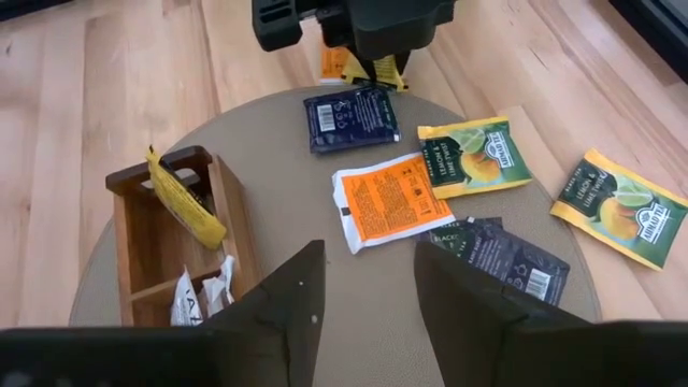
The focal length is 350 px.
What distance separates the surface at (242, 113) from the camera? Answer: 32.3 cm
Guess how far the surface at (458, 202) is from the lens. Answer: 26.6 cm
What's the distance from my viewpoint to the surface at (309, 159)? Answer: 29.5 cm
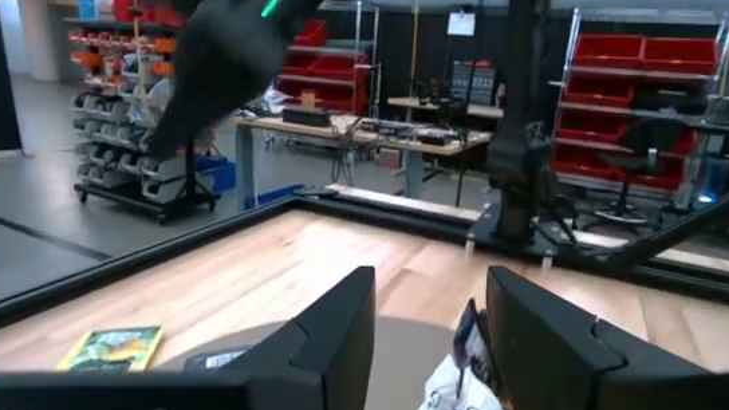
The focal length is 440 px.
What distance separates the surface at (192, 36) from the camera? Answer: 27.1 cm
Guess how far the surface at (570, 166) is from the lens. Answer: 390.8 cm
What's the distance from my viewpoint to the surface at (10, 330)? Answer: 38.7 cm
